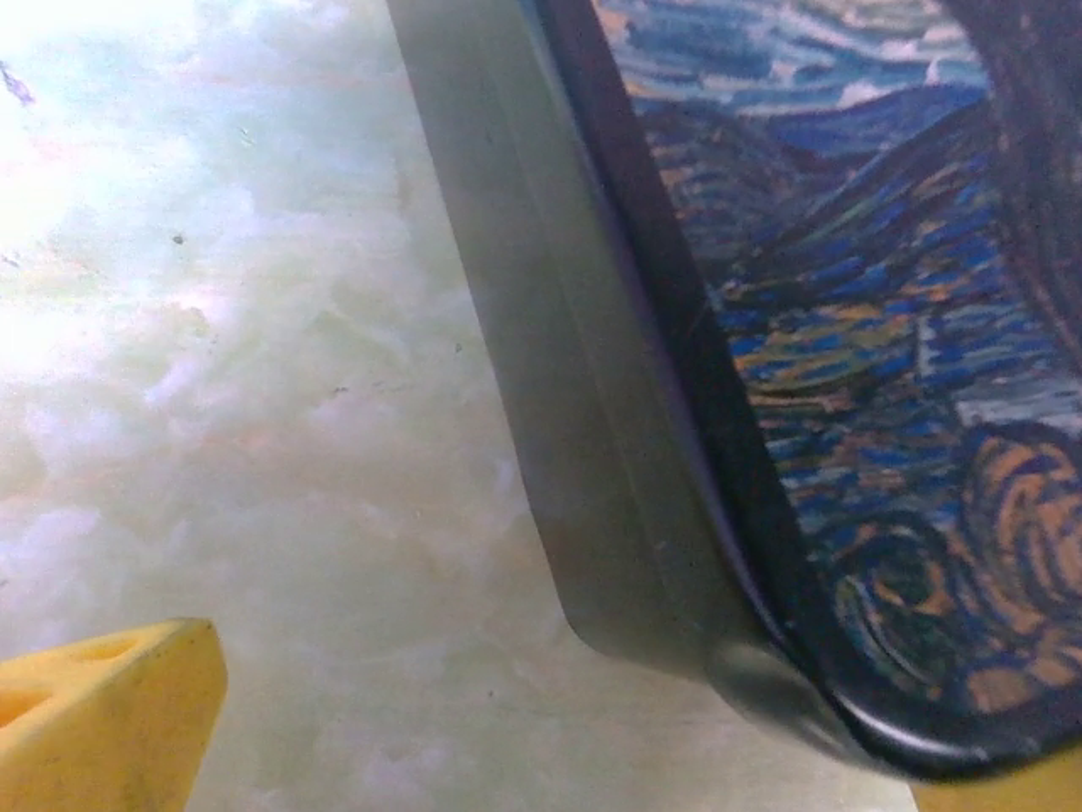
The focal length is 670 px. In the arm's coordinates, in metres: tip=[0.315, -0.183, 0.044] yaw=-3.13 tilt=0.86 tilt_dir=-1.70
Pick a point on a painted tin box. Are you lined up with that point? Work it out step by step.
Painted tin box: at (844, 373)
Going straight down, the gripper lands at: (523, 618)
Error right in the picture ≈ 0.013 m
Error up in the picture ≈ 0.016 m
Picture right, in the arm's axes = (cos(yaw), sin(yaw)) = (cos(-3.13), sin(-3.13)) = (-1.000, -0.012)
Picture up, in the arm's axes = (-sin(yaw), cos(yaw)) = (0.012, -1.000)
Move = error right · picture right + error up · picture up = 0.013 · (-1.000, -0.012) + 0.016 · (0.012, -1.000) = (-0.013, -0.016) m
Target = tip + move = (0.315, -0.183) + (-0.013, -0.016) = (0.302, -0.199) m
Distance to move = √((-0.013)² + (-0.016)²) = 0.021 m
Lined up (within 0.02 m)? 0.021 ≥ 0.02, so no
